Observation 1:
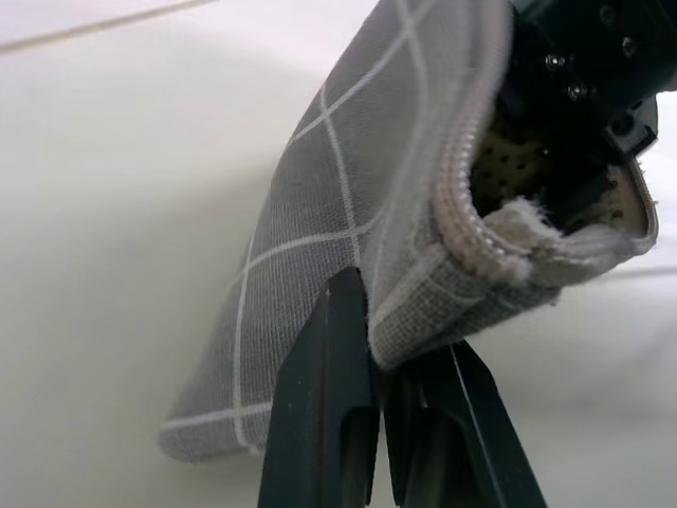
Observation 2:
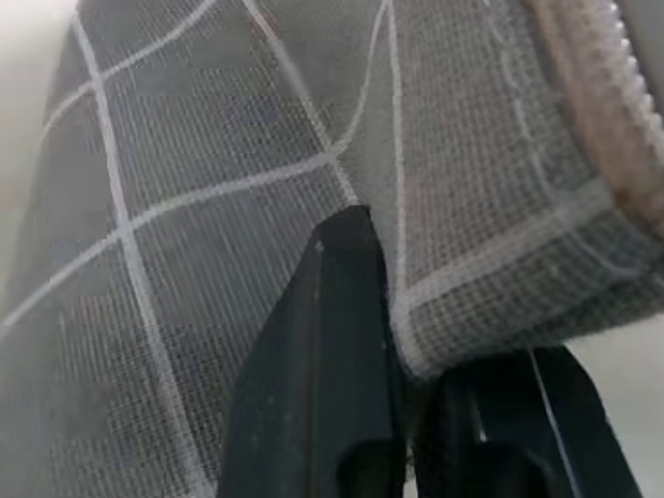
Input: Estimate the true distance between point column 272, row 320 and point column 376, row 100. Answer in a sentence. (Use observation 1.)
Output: The vector from point column 272, row 320 to point column 376, row 100 has a length of 6.2 cm.
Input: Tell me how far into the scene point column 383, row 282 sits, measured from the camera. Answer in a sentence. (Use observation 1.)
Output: Judging by eye, point column 383, row 282 is 6.4 cm from the camera.
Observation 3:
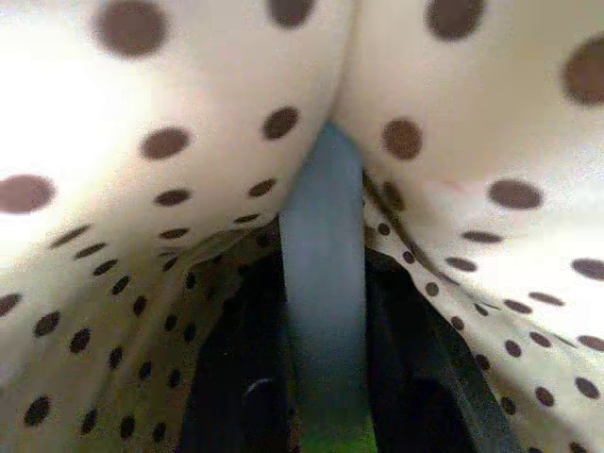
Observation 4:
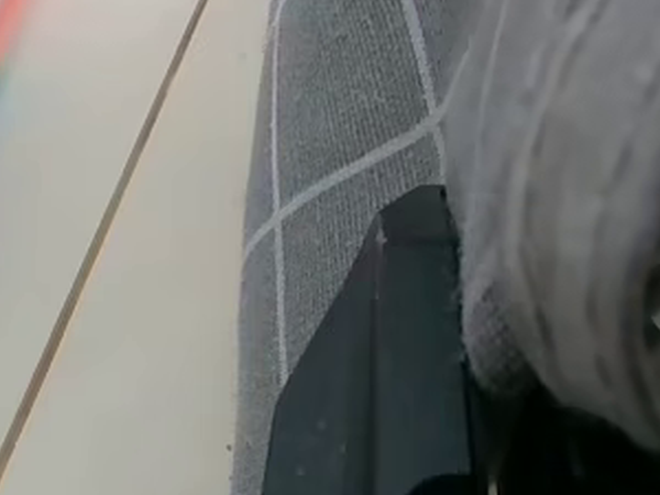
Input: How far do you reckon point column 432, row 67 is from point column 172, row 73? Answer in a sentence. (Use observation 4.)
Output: Point column 432, row 67 and point column 172, row 73 sit about 17.2 cm from each other.
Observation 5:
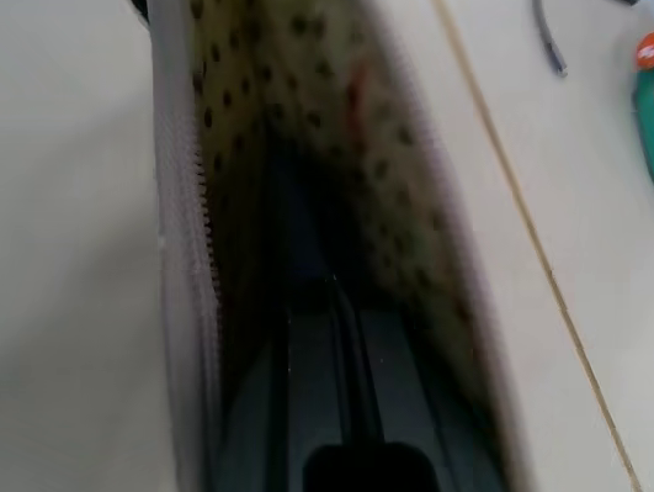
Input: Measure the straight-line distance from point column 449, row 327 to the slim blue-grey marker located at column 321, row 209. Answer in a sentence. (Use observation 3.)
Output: Point column 449, row 327 and the slim blue-grey marker located at column 321, row 209 are 3.6 cm apart.
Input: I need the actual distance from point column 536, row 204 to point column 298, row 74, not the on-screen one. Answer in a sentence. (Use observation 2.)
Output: Between point column 536, row 204 and point column 298, row 74, the distance is 6.6 cm.
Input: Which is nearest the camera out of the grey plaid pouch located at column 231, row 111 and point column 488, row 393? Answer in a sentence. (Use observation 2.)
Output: Measured from the camera, the closer of the grey plaid pouch located at column 231, row 111 and point column 488, row 393 is point column 488, row 393.
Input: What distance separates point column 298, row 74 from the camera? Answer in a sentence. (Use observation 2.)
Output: The range from the camera to point column 298, row 74 is 11.3 cm.
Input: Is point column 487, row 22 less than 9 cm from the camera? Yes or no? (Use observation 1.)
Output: Yes.
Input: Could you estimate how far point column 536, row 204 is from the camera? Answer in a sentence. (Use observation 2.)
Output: Along the camera's viewing axis, point column 536, row 204 is 5.6 cm out.
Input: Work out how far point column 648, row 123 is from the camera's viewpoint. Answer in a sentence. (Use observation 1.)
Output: Point column 648, row 123 sits 12.2 cm from the camera.
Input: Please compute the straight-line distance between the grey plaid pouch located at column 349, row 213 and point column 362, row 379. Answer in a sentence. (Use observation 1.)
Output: The distance from the grey plaid pouch located at column 349, row 213 to point column 362, row 379 is 5.7 cm.
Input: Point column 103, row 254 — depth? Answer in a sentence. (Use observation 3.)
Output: Seen from the camera, point column 103, row 254 lies at a depth of 6.1 cm.
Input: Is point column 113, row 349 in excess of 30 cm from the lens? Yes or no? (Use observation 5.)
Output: No.
